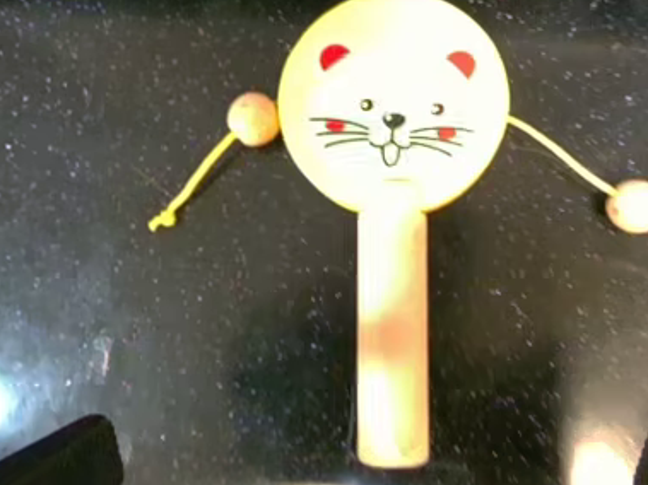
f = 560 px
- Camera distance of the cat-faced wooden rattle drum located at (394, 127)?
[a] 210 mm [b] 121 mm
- b
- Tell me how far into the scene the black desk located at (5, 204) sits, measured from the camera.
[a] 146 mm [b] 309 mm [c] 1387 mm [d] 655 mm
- a
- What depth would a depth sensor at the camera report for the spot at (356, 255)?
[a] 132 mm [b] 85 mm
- a
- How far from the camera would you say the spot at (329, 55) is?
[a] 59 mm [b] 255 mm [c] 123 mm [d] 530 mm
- c
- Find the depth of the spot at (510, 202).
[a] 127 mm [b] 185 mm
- a
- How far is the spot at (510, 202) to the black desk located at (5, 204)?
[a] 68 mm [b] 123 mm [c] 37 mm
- b
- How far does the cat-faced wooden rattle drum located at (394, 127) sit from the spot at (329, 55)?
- 21 mm.
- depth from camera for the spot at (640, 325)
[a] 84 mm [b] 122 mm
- b
